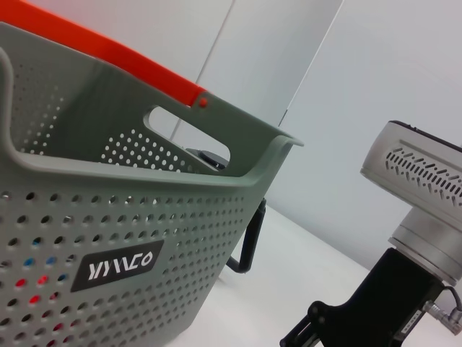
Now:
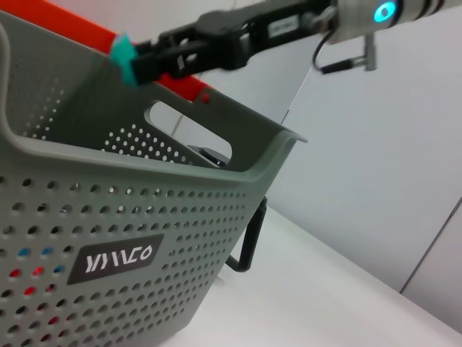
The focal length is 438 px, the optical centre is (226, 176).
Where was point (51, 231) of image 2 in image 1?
[54, 242]
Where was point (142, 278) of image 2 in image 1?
[144, 283]
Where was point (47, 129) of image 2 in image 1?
[48, 135]
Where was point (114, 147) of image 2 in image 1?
[114, 152]
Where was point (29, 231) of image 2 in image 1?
[33, 242]
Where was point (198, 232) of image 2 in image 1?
[197, 237]
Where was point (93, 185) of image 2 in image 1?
[94, 196]
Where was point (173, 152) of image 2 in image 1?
[172, 157]
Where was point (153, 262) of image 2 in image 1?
[154, 268]
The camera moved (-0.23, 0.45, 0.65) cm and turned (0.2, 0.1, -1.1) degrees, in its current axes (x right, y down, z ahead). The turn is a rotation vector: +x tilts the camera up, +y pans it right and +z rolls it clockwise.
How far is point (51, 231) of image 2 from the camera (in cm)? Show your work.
Same point in image 1: (54, 242)
Lens distortion: small
With the camera's turn undone = (54, 242) rotated by (-0.2, -0.1, 1.1) degrees = (52, 240)
Disparity in y = 240 - 231 = 9 px, too small to triangulate
Depth: about 18.4 cm
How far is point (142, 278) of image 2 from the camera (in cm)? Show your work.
Same point in image 1: (144, 283)
Lens distortion: small
With the camera's turn undone = (144, 283) rotated by (-0.2, -0.1, 1.1) degrees = (141, 283)
Disparity in y = 283 - 278 = 5 px, too small to triangulate
Depth: about 25.4 cm
